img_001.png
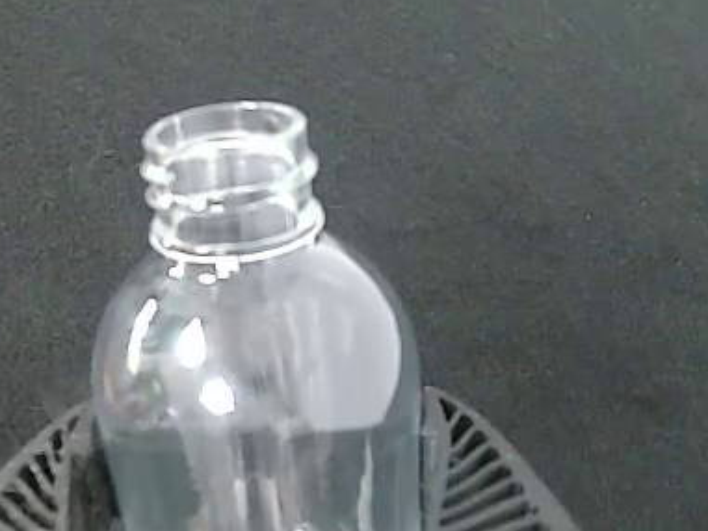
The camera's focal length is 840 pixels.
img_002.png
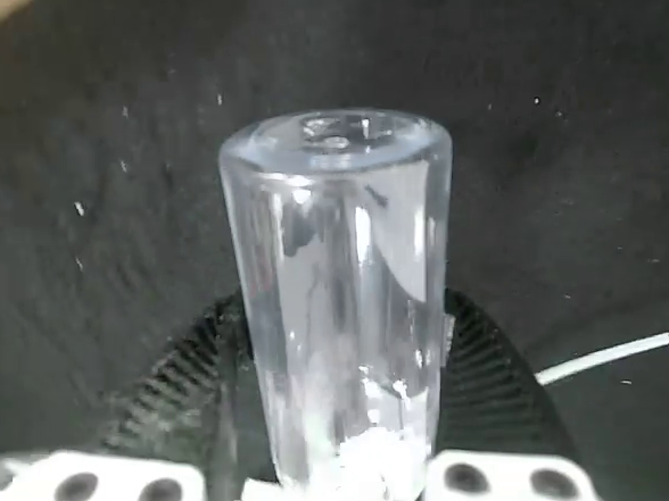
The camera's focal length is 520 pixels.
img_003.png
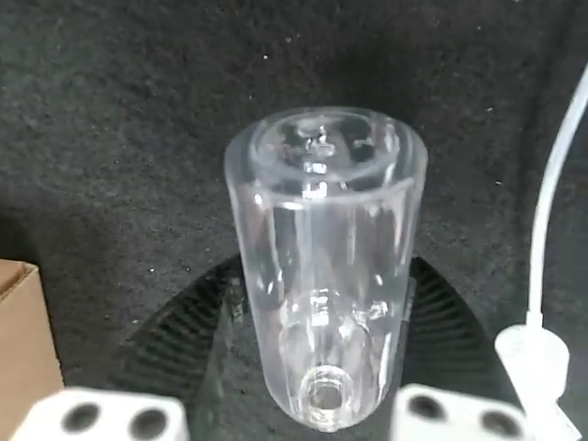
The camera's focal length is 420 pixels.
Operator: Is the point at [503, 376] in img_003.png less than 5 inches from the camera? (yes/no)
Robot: yes
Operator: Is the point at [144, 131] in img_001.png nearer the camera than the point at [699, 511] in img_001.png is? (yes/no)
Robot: no
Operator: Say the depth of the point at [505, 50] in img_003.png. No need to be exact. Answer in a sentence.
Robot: Measured from the camera, the point at [505, 50] in img_003.png is 4 inches away.
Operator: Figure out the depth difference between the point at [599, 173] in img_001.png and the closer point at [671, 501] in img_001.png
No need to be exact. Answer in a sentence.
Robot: Subtracting the depth of the point at [671, 501] in img_001.png from that of the point at [599, 173] in img_001.png gives 2 inches.
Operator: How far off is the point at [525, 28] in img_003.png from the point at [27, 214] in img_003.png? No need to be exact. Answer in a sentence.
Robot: A string stretched from the point at [27, 214] in img_003.png to the point at [525, 28] in img_003.png would measure 7 inches.
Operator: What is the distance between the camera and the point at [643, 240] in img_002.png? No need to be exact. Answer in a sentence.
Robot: In camera coordinates, the point at [643, 240] in img_002.png has a depth of 6 inches.
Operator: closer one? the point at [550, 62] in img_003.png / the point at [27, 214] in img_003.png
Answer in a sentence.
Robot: Between the point at [550, 62] in img_003.png and the point at [27, 214] in img_003.png, the one that comes first in depth is the point at [550, 62] in img_003.png.
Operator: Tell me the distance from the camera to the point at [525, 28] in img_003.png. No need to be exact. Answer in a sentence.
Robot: From the lens, the point at [525, 28] in img_003.png is about 4 inches away.
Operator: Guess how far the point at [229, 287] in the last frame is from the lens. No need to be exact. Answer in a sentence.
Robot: The depth of the point at [229, 287] in the last frame is 5 inches.
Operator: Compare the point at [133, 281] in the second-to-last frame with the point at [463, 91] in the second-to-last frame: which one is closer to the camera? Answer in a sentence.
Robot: Of the point at [133, 281] in the second-to-last frame and the point at [463, 91] in the second-to-last frame, the lower depth value goes to the point at [463, 91] in the second-to-last frame.
